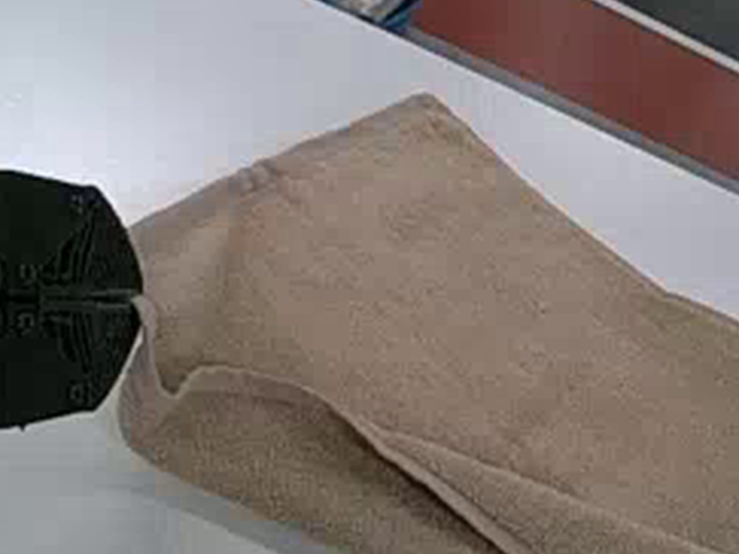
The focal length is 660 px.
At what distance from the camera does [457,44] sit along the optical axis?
7.070 feet

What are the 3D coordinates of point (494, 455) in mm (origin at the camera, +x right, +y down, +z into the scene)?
(57, 81, 299)

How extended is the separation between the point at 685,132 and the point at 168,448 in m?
2.440

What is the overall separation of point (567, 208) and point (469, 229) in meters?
0.086

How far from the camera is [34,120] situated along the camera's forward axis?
333mm

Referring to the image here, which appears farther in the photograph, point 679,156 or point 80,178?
point 679,156

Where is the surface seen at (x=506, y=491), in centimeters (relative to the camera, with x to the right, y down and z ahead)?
(5.8, 9.1, 27.6)

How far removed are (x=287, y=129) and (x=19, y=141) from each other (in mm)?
142

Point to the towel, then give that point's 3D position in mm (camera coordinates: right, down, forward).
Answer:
(506, 333), at (72, 30, 350)

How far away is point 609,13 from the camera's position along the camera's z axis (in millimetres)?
2701

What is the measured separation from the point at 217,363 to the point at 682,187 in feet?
1.268

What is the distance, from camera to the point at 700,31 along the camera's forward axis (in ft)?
9.546

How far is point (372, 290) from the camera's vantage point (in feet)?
1.108

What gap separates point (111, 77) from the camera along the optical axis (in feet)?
1.208

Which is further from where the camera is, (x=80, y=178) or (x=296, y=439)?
(x=80, y=178)

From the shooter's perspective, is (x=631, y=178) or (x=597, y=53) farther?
(x=597, y=53)

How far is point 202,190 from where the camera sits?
0.332 metres

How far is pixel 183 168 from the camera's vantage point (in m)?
0.347
